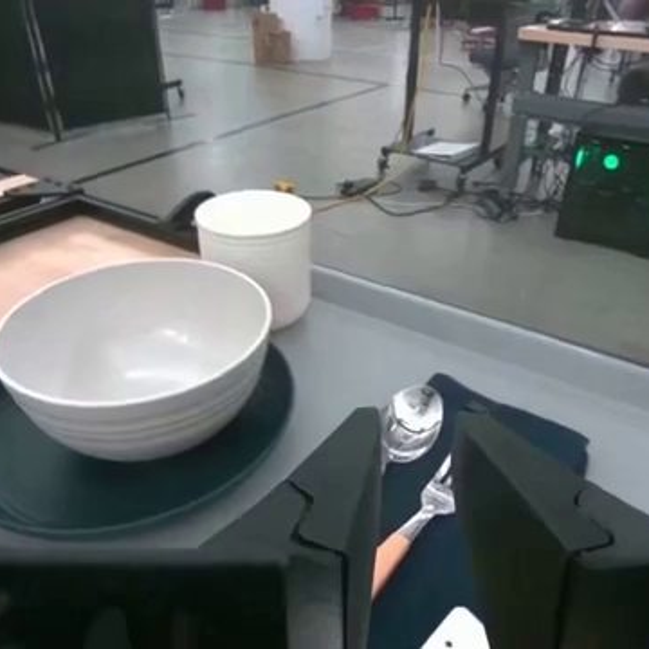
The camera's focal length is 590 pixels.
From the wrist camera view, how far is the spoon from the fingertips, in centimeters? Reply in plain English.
From the fingertips, the distance to the spoon comes to 25.5 cm.
